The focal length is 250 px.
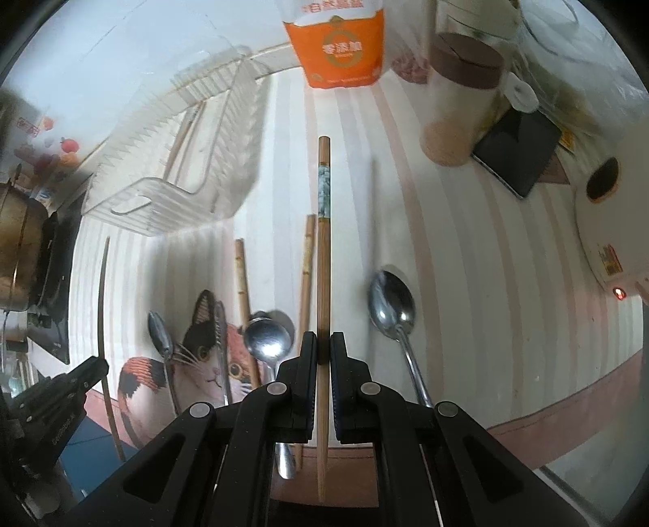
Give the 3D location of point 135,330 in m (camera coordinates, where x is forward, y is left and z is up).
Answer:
(0.251, 0.241, -0.068)

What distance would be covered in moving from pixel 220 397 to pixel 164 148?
372 millimetres

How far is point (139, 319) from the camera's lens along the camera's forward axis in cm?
25.2

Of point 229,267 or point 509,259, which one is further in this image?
point 229,267

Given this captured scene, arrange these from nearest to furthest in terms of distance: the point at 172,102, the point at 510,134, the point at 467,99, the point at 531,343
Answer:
the point at 467,99 < the point at 531,343 < the point at 510,134 < the point at 172,102

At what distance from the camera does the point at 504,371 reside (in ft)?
0.535

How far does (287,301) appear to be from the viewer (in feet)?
0.701

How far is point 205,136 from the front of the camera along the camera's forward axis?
11.12 inches

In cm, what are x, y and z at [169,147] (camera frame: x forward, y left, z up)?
(30.0, 24.1, 20.4)

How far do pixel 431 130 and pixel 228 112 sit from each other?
0.221 m

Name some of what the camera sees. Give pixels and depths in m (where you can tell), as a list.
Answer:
- orange carton (339, 44)
- striped tablecloth (467, 251): 0.189 m
- round spoon (267, 340): 0.200 m
- big spoon (391, 304): 0.186 m
- brown lid (466, 62)
- clear plastic rack (178, 162)

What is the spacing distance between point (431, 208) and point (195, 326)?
0.254m

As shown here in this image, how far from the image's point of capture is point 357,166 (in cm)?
22.3

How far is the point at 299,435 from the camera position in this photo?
0.064 meters

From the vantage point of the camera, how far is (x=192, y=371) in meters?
0.223

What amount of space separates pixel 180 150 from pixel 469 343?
0.423 meters

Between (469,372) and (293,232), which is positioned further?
(293,232)

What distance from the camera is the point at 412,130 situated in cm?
22.0
